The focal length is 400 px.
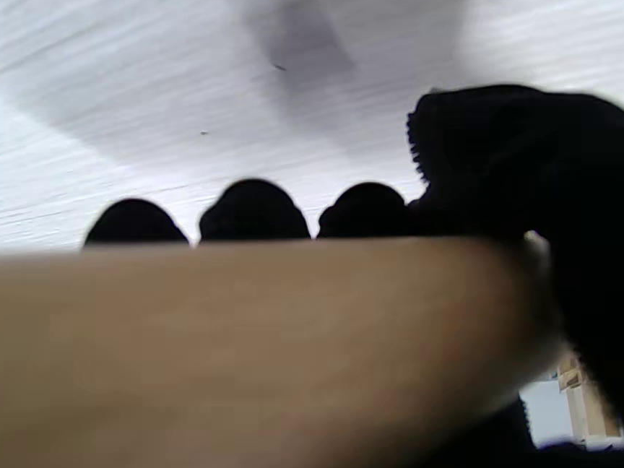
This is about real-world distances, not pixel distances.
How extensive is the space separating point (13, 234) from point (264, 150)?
0.161 metres

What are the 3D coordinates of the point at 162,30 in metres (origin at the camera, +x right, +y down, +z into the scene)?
(-0.033, -0.045, 0.085)

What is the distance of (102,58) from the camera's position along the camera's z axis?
91 mm

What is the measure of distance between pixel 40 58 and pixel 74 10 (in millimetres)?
20

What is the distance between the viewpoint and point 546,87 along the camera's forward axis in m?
0.112

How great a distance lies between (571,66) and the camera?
105mm

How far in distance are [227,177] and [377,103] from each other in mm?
67

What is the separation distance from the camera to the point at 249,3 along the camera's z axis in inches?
3.16

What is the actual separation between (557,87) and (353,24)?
6.4cm

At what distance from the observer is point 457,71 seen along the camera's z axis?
10.5cm

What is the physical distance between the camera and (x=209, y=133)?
0.410 feet

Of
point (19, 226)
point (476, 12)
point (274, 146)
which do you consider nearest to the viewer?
point (476, 12)

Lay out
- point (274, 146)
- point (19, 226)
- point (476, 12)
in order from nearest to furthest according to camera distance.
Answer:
point (476, 12) → point (274, 146) → point (19, 226)

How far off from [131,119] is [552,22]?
113mm

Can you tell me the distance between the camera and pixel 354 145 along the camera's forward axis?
0.139 meters

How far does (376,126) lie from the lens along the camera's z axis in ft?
0.423

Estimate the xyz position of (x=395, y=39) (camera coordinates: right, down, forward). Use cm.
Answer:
(2.0, -4.6, 9.3)

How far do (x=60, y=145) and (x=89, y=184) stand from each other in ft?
0.097

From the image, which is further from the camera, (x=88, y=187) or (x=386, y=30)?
(x=88, y=187)

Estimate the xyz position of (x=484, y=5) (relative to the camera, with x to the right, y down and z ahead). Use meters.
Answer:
(0.037, -0.049, 0.086)

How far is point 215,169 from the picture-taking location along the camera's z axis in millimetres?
148

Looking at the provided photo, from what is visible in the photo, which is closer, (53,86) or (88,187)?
(53,86)

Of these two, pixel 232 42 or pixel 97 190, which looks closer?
pixel 232 42
